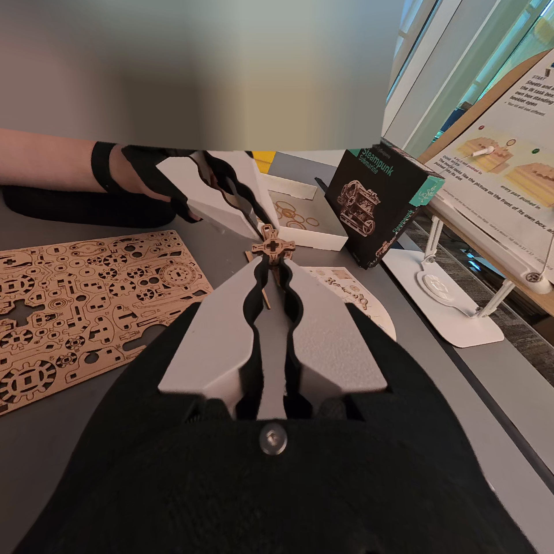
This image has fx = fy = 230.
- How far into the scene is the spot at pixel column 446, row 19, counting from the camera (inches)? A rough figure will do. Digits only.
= 94
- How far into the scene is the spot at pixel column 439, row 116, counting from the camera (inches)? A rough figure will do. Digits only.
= 108
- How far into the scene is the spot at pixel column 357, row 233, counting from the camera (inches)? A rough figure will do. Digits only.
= 17
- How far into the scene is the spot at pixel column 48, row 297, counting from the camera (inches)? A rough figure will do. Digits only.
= 8
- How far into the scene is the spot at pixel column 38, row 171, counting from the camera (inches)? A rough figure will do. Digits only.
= 10
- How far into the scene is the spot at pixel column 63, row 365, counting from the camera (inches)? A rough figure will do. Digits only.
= 7
